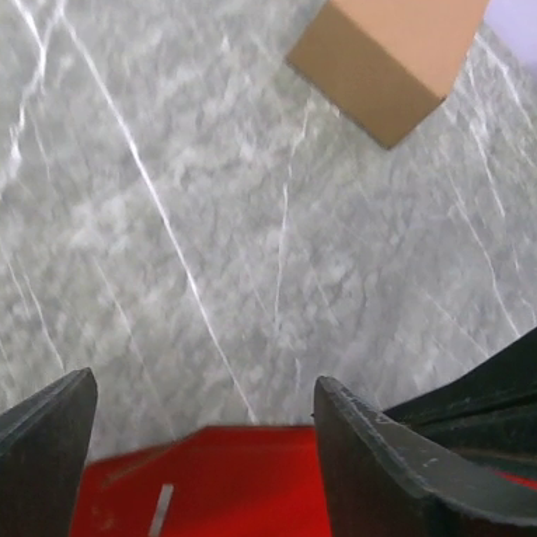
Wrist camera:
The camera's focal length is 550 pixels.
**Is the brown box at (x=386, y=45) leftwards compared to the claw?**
no

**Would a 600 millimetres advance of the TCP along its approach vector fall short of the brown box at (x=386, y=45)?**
no

